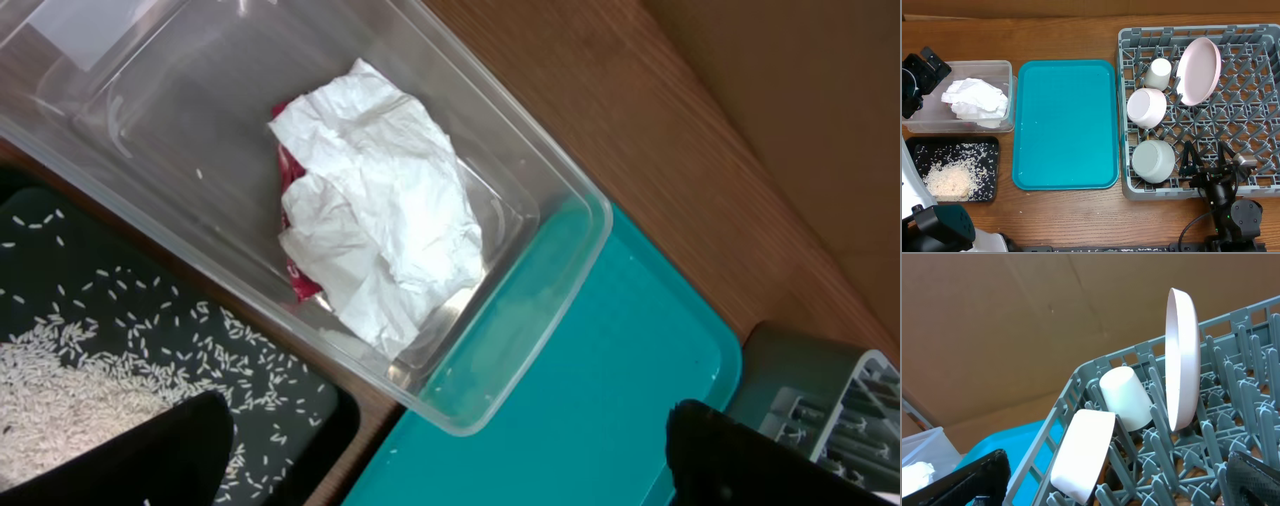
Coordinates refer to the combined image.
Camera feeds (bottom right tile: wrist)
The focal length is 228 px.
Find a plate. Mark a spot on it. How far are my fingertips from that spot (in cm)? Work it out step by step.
Where the fingertips would meet: at (1116, 462), depth ≈ 9.5 cm
Plate: at (1182, 358), depth ≈ 21.0 cm
Forward = object depth - fingertip depth = 21.0 - 9.5 = 11.5 cm
Right of the fingertips ≈ 6.0 cm
Down from the fingertips ≈ -5.3 cm
Straight-line distance = √(forward² + right² + down²) = √(11.5² + 6.0² + (-5.3)²) = 14.0 cm
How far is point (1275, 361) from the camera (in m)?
0.282
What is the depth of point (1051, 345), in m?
0.637
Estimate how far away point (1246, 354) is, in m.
0.408
